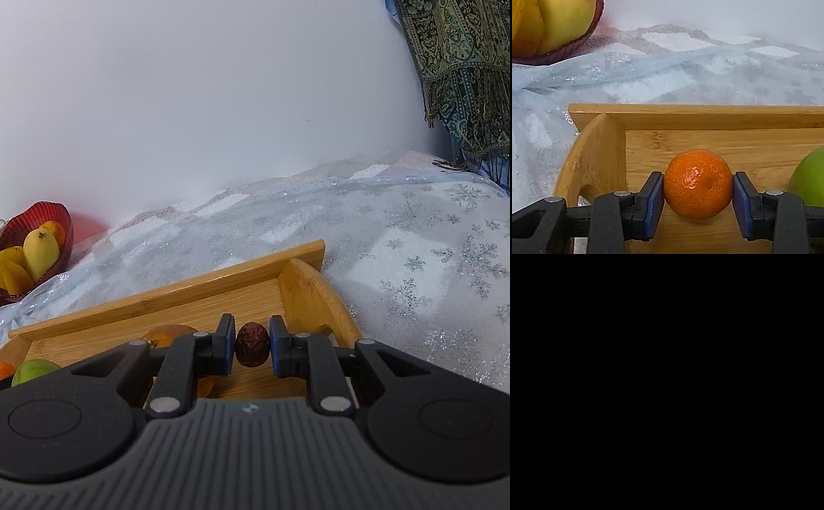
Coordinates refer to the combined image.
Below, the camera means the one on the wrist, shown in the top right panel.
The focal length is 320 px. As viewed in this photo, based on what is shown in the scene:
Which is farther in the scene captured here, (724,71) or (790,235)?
(724,71)

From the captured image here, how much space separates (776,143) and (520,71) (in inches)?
9.46

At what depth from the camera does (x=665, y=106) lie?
0.802 ft

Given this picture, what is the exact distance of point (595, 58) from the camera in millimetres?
324

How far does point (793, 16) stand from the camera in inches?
21.78

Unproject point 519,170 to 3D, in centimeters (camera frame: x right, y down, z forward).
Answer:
(-10.6, 3.2, 20.6)

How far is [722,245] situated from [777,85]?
0.793 feet

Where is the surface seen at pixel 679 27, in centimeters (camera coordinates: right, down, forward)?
(1.9, -17.6, 54.1)

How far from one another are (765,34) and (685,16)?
15.9cm

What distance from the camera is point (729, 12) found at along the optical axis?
1.794 ft

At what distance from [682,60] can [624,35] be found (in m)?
0.143

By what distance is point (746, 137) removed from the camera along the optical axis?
246 mm

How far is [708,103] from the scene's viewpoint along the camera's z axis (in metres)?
0.304

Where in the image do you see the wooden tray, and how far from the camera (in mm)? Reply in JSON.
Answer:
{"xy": [745, 113], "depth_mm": 247}

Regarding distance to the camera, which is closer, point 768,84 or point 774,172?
point 774,172

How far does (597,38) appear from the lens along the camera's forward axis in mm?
447

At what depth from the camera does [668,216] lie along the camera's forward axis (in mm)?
181
